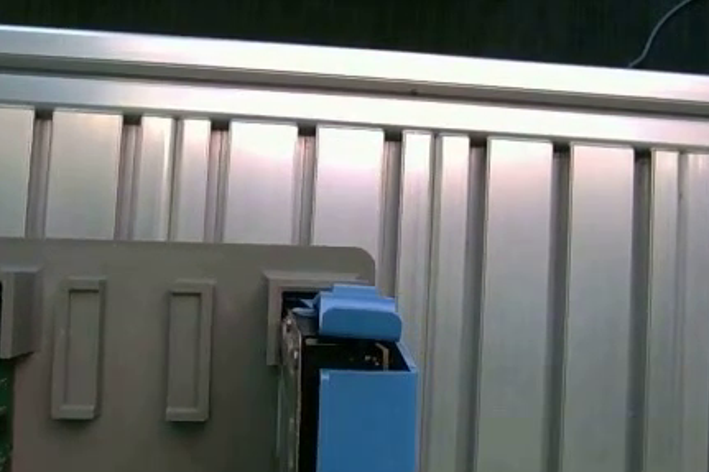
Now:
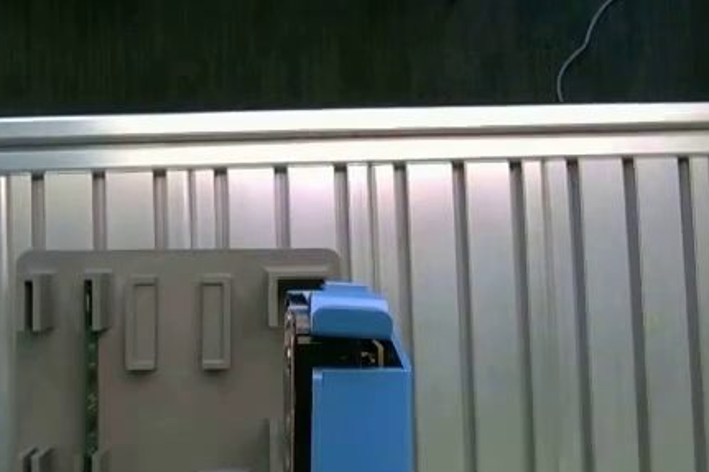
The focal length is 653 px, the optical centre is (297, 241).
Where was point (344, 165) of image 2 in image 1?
[399, 132]
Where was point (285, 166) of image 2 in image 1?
[314, 126]
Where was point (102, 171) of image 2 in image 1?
[50, 110]
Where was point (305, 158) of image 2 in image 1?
[343, 117]
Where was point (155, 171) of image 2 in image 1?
[126, 116]
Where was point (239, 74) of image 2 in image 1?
hidden
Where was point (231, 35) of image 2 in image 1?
[252, 9]
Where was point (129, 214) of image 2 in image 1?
[82, 178]
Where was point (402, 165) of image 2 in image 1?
[481, 142]
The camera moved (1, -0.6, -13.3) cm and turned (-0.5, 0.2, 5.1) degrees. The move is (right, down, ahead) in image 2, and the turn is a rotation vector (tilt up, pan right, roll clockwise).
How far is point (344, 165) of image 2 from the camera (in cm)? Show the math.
In image 1: (399, 132)
Lens distortion: small
Without the rotation = (399, 132) rotated by (0.5, -0.2, -5.1) degrees = (386, 118)
Parallax in y = 118 − 165 = -47 px
Pixels from centre = 118 − 241 = -123 px
Depth = (focal length × move down − pixels from centre × move ahead) ÷ parallax = (653 × (-0.6) − (-123) × (-13.3)) ÷ (-47) = (-391.8 − 1635.9) ÷ (-47) = -2027.7 ÷ (-47) = 43.1 cm
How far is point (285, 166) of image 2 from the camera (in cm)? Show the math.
In image 1: (314, 126)
Lens distortion: small
Without the rotation = (314, 126) rotated by (0.5, -0.2, -5.1) degrees = (301, 119)
Parallax in y = 119 − 166 = -47 px
Pixels from centre = 119 − 241 = -122 px
Depth = (focal length × move down − pixels from centre × move ahead) ÷ parallax = (653 × (-0.6) − (-122) × (-13.3)) ÷ (-47) = (-391.8 − 1622.6) ÷ (-47) = -2014.4 ÷ (-47) = 42.9 cm
